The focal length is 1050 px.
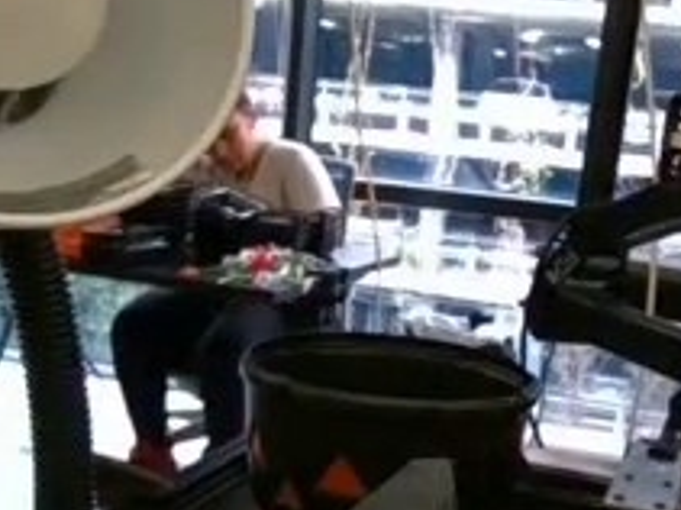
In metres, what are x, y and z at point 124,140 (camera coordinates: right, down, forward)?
(-0.064, -0.034, 0.327)

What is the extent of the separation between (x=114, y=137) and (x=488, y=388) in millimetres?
395

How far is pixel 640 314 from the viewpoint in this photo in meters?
0.867

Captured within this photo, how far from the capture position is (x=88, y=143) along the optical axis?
330mm

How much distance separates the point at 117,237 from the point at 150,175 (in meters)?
2.094

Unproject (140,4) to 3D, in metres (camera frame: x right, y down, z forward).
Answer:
(-0.059, -0.074, 0.325)

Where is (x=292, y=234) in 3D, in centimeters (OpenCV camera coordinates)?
(-10.9, -4.6, 251.3)

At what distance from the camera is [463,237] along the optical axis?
364.6 cm

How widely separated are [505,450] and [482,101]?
3.111 metres

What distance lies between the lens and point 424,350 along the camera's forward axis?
0.704m

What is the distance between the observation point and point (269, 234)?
249.6cm

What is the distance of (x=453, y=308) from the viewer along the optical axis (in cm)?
364.9

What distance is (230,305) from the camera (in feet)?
8.290

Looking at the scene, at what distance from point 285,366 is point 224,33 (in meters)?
0.388

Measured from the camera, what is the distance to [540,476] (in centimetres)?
81.6

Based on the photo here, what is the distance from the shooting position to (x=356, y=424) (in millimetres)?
549
